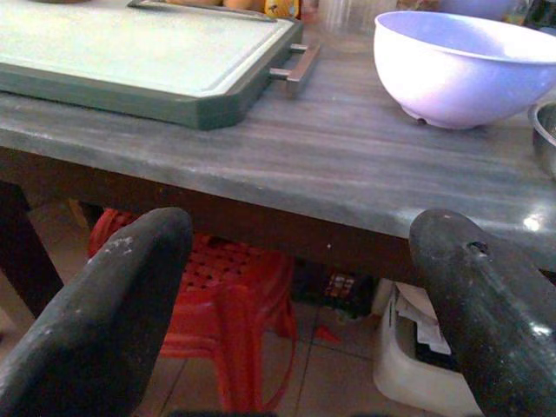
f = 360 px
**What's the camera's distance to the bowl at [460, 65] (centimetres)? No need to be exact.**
Approximately 23cm.

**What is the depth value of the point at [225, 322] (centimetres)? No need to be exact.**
I'd estimate 49cm.

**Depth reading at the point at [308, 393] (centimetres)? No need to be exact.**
The depth is 80cm.

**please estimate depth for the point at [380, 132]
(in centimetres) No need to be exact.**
Approximately 27cm.

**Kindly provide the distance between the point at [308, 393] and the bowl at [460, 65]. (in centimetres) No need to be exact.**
It comes to 77cm.

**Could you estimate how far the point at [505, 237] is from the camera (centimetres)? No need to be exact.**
Maybe 20cm.

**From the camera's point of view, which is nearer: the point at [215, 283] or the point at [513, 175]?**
The point at [513, 175] is closer to the camera.

